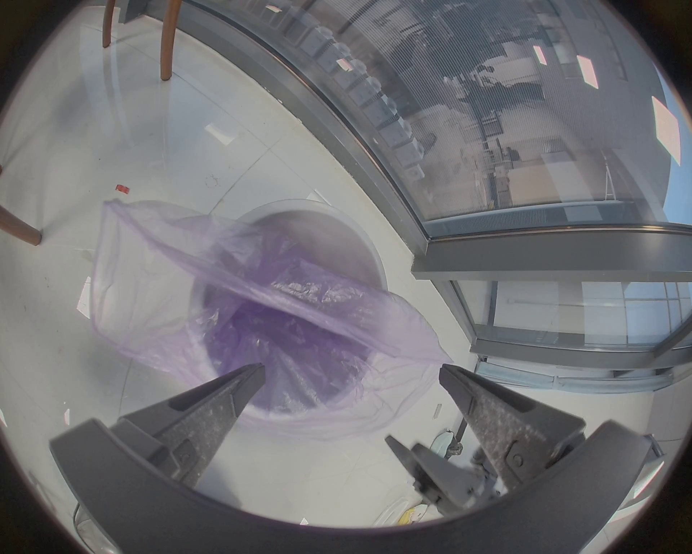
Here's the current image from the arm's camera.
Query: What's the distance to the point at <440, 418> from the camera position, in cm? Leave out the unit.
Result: 117
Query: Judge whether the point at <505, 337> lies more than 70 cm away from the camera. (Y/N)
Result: Y
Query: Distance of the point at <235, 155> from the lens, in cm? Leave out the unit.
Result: 32
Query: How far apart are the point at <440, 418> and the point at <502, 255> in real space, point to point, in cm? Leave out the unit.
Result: 137
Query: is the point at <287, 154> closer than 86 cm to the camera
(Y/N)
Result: Y
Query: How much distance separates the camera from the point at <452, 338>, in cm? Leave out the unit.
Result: 120
